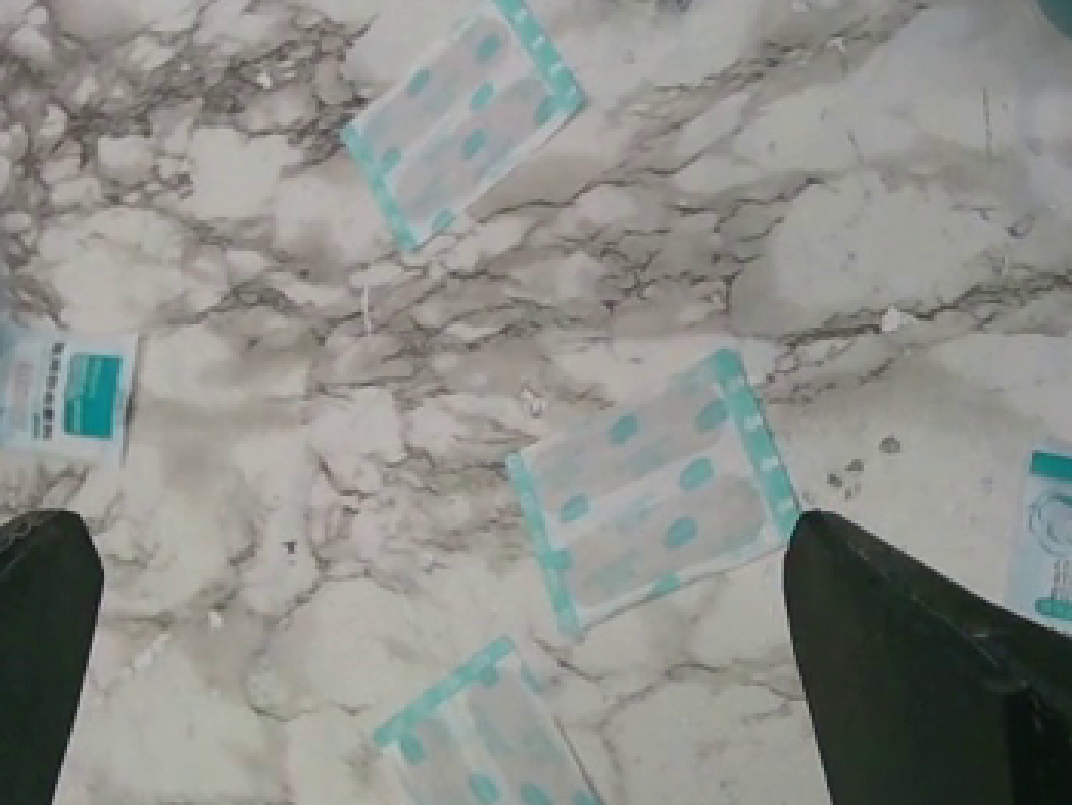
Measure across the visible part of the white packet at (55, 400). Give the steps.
Actual size ≈ 5.5 cm
Opposite edges: (49, 455), (64, 334)
Size in pixels = √((64 − 49)² + (455 − 334)²) = 122 px
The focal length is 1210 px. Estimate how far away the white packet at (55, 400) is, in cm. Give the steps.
Distance = focal length × actual size / size in pixels = 1210 × 5.5 / 122 = 54.5 cm
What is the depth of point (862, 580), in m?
0.119
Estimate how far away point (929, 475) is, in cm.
34.5
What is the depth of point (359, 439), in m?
0.451
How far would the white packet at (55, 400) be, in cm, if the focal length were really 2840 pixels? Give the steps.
Distance = focal length × actual size / size in pixels = 2840 × 5.5 / 122 = 128.0 cm
